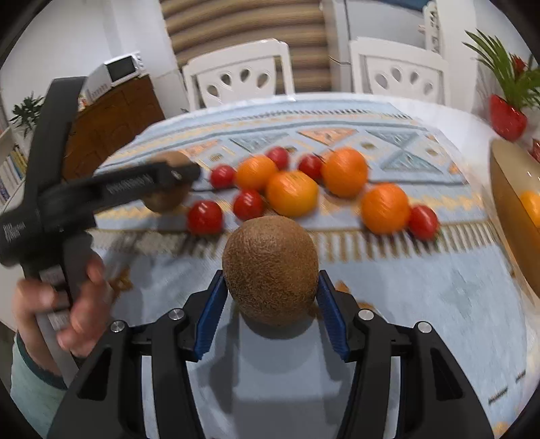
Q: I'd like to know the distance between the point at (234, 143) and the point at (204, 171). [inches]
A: 2.6 inches
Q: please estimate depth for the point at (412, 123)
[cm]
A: 25.7 centimeters
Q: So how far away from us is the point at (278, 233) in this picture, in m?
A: 0.099 meters
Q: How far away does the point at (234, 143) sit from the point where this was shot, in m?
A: 0.284 meters
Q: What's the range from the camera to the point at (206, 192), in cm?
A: 22.6 centimeters
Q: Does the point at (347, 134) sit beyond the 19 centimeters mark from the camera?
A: yep
